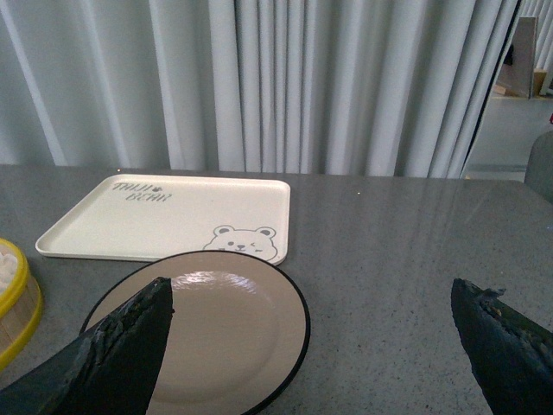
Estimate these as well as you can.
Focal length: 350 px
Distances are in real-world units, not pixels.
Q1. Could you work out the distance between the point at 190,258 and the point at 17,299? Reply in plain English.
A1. Just about 18.1 centimeters.

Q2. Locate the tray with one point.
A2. 174,217

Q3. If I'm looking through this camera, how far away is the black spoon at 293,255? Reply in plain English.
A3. I can't tell, because I don't see any black spoon.

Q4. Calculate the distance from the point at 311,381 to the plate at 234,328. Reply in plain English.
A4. I'd say 9.7 centimeters.

